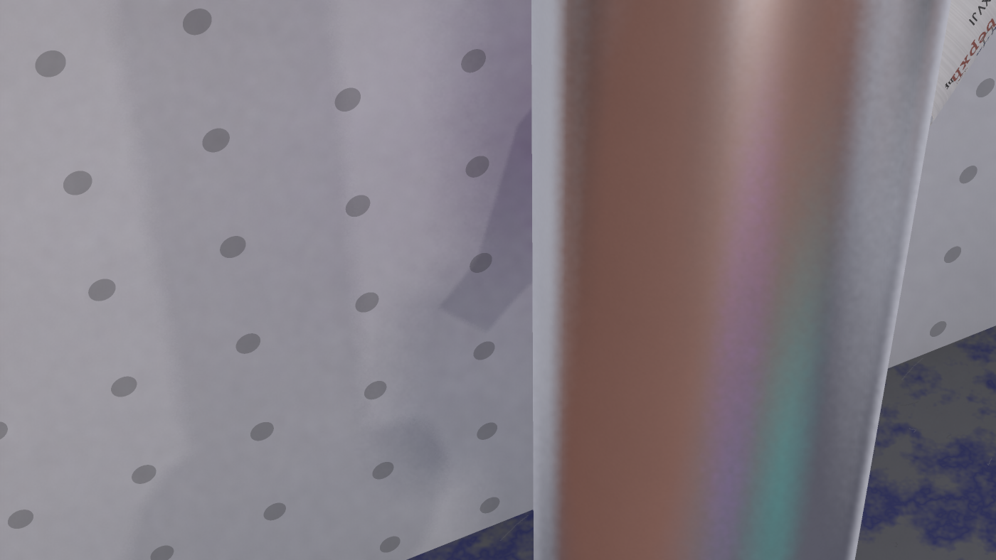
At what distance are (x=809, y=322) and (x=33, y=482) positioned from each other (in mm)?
489

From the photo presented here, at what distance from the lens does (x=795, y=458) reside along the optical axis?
1.088 ft

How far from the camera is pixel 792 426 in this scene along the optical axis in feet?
1.069

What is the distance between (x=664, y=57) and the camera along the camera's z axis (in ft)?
0.905

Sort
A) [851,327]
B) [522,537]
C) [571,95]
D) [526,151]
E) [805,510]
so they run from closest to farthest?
1. [571,95]
2. [851,327]
3. [805,510]
4. [526,151]
5. [522,537]

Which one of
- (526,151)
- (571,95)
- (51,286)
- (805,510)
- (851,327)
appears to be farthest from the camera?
(526,151)

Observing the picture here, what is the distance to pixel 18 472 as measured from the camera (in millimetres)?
725

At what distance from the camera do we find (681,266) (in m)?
0.301

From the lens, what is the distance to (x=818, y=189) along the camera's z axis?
29.1cm

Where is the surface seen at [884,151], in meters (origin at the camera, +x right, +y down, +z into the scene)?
(0.061, -0.020, 0.294)

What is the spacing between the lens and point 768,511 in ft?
1.116

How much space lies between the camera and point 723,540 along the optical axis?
344mm

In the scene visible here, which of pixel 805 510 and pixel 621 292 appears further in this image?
pixel 805 510

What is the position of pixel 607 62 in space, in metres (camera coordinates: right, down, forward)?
(0.017, -0.033, 0.283)

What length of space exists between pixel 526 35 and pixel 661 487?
392 millimetres

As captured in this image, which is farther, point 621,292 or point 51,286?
point 51,286

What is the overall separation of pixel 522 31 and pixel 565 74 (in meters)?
0.415

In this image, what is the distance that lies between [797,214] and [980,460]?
2.147ft

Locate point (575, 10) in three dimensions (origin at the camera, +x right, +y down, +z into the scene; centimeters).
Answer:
(1.2, -4.1, 28.2)

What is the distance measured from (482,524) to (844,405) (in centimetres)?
56.4

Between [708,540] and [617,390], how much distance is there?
1.49 inches

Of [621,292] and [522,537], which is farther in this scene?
[522,537]

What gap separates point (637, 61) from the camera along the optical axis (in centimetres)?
27.9
